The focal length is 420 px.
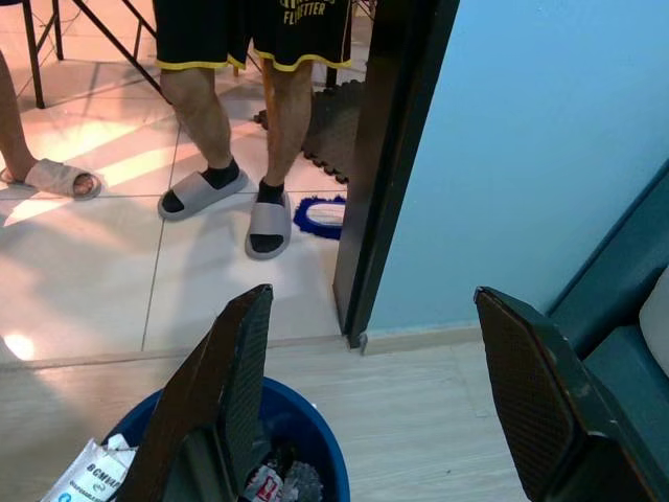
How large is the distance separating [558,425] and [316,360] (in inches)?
32.91

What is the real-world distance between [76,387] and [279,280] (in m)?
0.446

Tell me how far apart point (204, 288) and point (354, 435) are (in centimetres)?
45.1

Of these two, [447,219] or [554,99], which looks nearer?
[554,99]

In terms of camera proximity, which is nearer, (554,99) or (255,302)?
(255,302)

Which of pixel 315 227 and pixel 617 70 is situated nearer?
pixel 617 70

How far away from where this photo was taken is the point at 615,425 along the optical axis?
6.5 centimetres

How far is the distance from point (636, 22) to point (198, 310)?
857mm

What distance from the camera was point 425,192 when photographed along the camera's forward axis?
0.601 metres

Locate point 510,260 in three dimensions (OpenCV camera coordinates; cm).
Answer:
(31.0, 2.4, 75.9)

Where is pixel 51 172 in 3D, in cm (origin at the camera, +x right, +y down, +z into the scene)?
(-71.3, -18.9, 106.2)

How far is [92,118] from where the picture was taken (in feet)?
4.345

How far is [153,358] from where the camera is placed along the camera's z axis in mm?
838

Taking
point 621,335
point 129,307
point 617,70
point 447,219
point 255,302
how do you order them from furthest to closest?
point 129,307, point 621,335, point 447,219, point 617,70, point 255,302

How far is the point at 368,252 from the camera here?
72.0 cm

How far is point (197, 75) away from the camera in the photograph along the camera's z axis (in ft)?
2.523

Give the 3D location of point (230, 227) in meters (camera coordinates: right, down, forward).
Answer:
(-0.270, -0.051, 1.090)

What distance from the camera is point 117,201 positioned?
1101 mm

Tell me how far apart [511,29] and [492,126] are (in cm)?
11.8

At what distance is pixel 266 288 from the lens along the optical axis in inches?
4.16

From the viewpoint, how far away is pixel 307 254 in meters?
1.065

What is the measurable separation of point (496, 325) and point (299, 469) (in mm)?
533

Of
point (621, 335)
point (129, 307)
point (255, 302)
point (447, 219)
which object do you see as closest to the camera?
point (255, 302)
